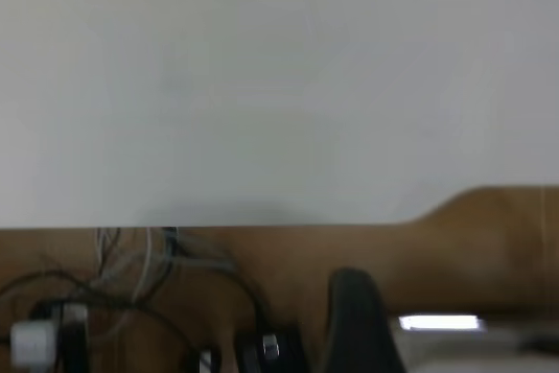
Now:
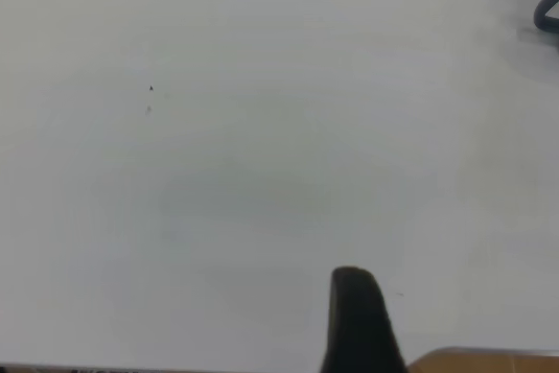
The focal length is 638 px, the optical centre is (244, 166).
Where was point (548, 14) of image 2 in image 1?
out of view
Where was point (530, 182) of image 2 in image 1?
out of view
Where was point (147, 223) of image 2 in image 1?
[144, 73]
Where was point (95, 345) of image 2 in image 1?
[109, 207]
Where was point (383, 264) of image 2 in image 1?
[406, 101]
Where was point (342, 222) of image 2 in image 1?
[360, 55]
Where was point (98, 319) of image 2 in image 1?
[108, 181]
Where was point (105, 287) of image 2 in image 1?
[109, 148]
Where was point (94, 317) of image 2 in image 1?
[103, 179]
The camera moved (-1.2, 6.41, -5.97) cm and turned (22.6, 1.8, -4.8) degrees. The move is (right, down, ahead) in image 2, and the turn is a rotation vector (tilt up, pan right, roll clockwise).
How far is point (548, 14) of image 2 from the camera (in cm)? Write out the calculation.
Same point in image 1: out of view, so can't triangulate
Depth ≈ 58.4 cm
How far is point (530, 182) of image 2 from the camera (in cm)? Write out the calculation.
Same point in image 1: out of view, so can't triangulate
Depth ≈ 51.8 cm
